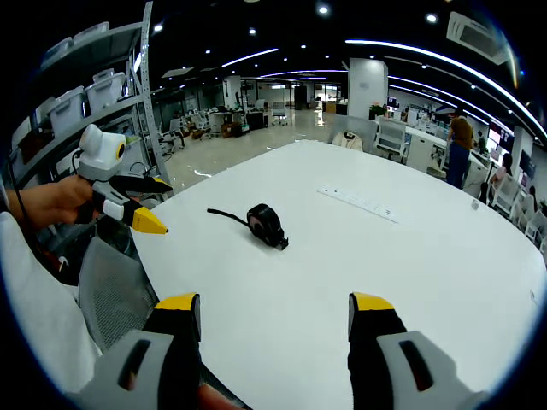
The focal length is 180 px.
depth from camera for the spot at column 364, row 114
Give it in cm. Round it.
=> Approximately 447 centimeters.
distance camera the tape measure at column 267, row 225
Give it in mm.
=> Approximately 393 millimeters.
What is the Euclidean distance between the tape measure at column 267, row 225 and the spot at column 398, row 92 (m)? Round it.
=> Approximately 7.07 meters.
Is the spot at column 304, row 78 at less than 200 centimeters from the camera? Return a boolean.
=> False
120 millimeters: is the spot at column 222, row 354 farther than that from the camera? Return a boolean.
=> True
